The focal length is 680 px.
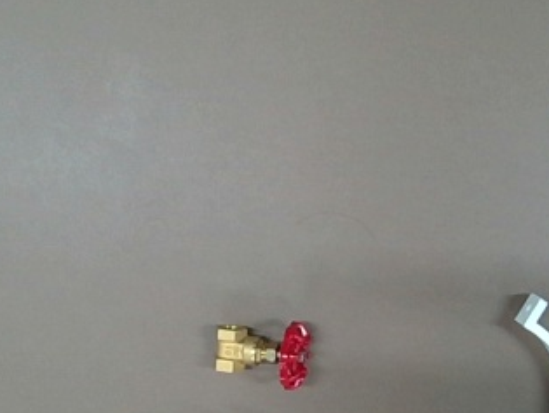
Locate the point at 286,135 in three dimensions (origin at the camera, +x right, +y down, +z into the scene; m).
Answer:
(0.010, -0.055, 0.539)

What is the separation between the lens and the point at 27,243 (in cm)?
54.4

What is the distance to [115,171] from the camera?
1.781 feet

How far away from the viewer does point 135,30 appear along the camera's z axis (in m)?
0.543

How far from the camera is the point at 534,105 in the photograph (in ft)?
1.751

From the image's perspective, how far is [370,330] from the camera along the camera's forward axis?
1.757 feet

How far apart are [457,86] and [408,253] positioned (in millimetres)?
135

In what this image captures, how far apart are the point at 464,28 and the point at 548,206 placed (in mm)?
153

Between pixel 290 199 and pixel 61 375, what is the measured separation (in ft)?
0.774

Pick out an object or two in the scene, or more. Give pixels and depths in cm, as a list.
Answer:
- brass valve [262,352]: 51.1 cm

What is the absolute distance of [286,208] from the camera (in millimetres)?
538

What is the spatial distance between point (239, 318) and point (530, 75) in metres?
0.296

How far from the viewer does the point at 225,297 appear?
0.539 metres

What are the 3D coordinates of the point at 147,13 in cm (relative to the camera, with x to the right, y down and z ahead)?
(-9.9, -14.9, 54.3)

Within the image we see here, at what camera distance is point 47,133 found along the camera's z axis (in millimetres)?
545
